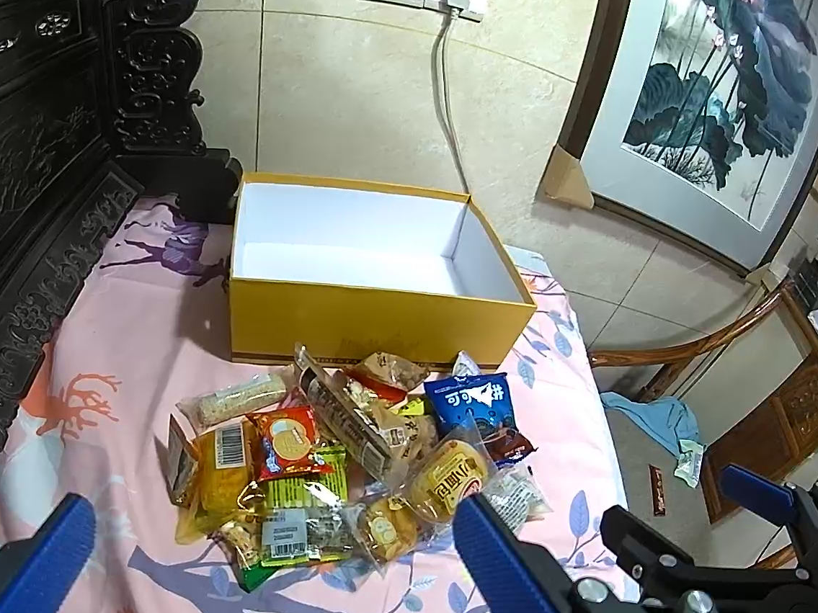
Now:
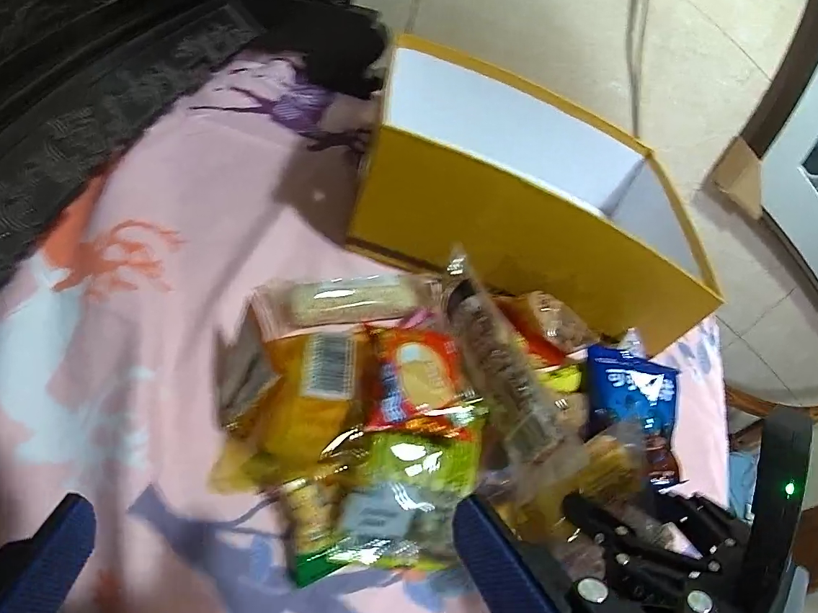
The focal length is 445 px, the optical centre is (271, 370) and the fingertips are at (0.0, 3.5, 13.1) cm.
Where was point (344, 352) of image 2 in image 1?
[238, 436]
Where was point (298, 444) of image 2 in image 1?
[221, 500]
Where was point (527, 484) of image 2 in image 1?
[395, 488]
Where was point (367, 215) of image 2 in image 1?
[239, 337]
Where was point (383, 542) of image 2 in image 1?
[294, 548]
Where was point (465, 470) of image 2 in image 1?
[339, 490]
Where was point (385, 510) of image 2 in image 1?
[289, 527]
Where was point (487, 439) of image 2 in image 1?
[352, 467]
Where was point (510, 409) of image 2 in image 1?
[356, 445]
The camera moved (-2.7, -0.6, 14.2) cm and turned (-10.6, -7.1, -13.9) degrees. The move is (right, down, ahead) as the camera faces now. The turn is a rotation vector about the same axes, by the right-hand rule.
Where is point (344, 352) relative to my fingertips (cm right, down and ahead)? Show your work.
Same point in image 1: (238, 436)
Lens distortion: small
With the camera's turn undone = (238, 436) rotated by (10.6, 7.1, 13.9) degrees = (288, 351)
Parallax in x = 288 - 344 = -56 px
Pixels from centre = 288 - 271 = 17 px
Depth = (focal length · move right - pixels from centre · move ahead) / parallax = (445 · (-2.7) - 17 · 14.2) / (-56) = (-1201.5 - 241.4) / (-56) = -1442.9 / (-56) = 25.8 cm
Right of the camera = (x - centre x) · depth / focal length = (344 - 271) · 25.8 / 445 = 4.2 cm
Down from the camera = (y - centre y) · depth / focal length = (352 - 370) · 25.8 / 445 = -1.0 cm
From the fingertips = (right, down, depth) - fingertips = (4.2, -1.0, 25.8) - (0.0, 3.5, 13.1) = (4.2, -4.5, 12.7) cm
Is that point where the fingertips would close? no
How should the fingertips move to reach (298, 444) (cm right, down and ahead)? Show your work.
Same point in image 1: (221, 500)
Lens distortion: too large to triangulate
Estimated depth ≈ 22.9 cm
Right of the camera = (x - centre x) · depth / focal length = (298 - 271) · 22.9 / 445 = 1.4 cm
Down from the camera = (y - centre y) · depth / focal length = (444 - 370) · 22.9 / 445 = 3.8 cm
From the fingertips = (right, down, depth) - fingertips = (1.4, 3.8, 22.9) - (0.0, 3.5, 13.1) = (1.4, 0.3, 9.8) cm
Is that point where the fingertips would close? no
